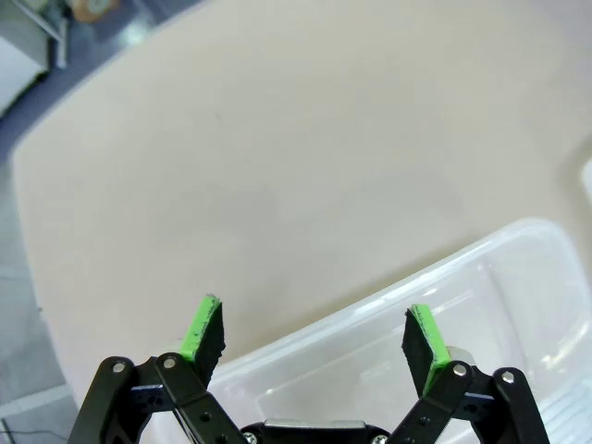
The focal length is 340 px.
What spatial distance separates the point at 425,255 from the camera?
286 mm

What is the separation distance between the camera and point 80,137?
14.09 inches

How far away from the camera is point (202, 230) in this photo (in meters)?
0.318

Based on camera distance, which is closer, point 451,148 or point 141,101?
point 451,148

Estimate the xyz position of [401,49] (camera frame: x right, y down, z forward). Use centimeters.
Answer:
(11.3, -18.9, 31.2)

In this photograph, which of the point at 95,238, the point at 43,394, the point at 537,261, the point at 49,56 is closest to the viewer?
the point at 537,261

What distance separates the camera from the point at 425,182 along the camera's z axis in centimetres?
29.4

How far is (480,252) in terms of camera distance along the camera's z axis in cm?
27.9

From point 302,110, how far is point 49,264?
35.7 centimetres

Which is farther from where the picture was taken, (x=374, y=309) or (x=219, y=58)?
(x=219, y=58)

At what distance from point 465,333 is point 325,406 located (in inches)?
5.79

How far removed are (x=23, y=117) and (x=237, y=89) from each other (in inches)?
80.50

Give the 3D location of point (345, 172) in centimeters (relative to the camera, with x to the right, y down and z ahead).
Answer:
(4.6, -5.0, 30.5)

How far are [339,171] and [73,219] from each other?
1.027 ft

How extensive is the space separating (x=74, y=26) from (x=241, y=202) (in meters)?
2.248

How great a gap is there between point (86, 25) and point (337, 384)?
7.555ft

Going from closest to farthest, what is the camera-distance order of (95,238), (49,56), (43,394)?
(95,238), (43,394), (49,56)

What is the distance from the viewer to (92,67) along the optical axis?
4.735ft

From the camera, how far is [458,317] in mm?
275

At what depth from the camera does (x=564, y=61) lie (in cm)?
28.4

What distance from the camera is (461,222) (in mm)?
285

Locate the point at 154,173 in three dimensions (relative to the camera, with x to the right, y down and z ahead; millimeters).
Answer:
(-150, -57, 333)

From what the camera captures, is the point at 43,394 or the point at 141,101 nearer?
the point at 141,101
